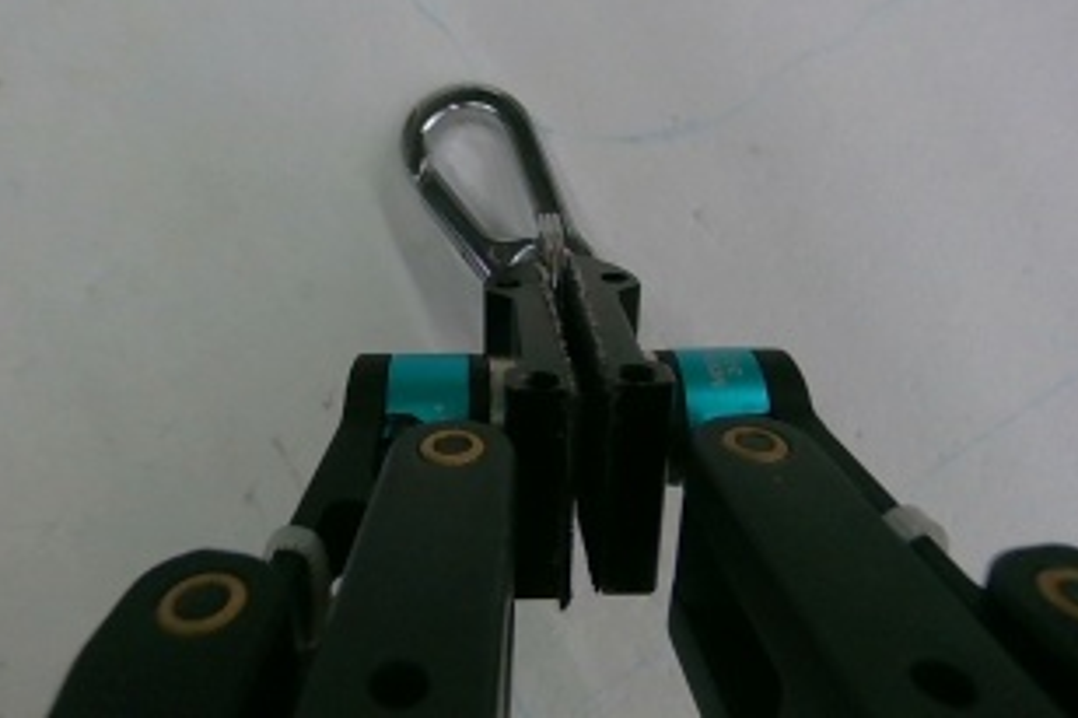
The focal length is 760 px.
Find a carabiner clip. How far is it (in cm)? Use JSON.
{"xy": [463, 99], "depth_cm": 13.7}
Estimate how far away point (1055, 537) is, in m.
0.13
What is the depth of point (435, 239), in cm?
13.5
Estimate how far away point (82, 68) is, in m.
0.14
